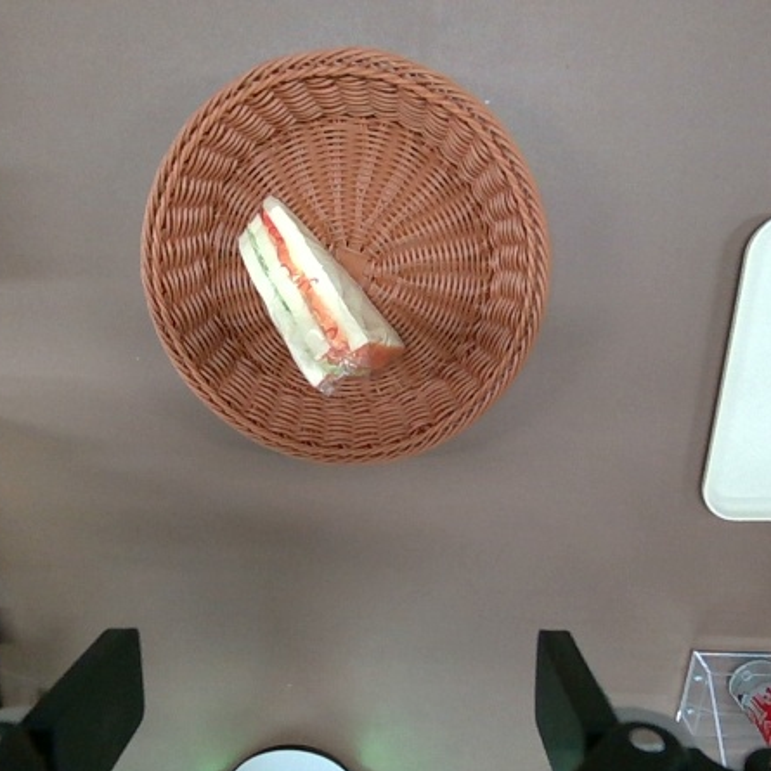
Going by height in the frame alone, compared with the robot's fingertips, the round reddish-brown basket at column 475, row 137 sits higher.
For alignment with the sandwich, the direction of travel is left.
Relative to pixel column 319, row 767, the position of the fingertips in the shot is higher.
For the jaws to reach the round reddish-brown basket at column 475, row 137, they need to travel 6.9 cm right, 19.6 cm up and 32.8 cm forward.
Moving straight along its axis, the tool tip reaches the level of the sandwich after 30.1 cm.
